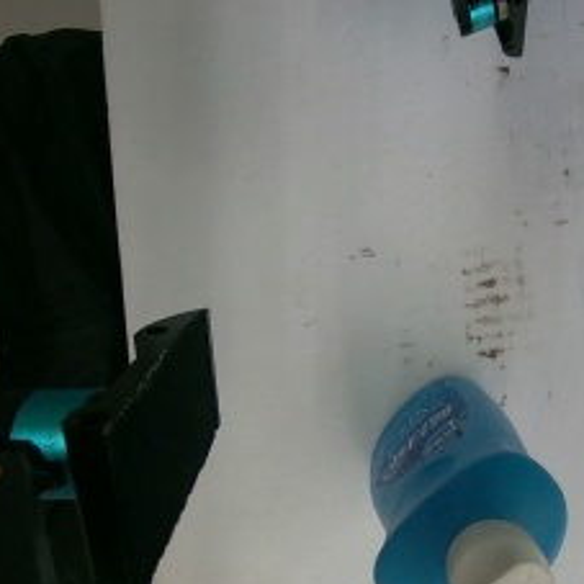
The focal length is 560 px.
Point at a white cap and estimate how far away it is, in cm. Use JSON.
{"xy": [497, 567], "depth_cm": 17.0}
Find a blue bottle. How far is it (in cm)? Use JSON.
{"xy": [466, 500], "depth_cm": 20.4}
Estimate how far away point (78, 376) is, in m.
0.369
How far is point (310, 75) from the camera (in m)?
0.361
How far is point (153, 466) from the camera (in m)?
0.078
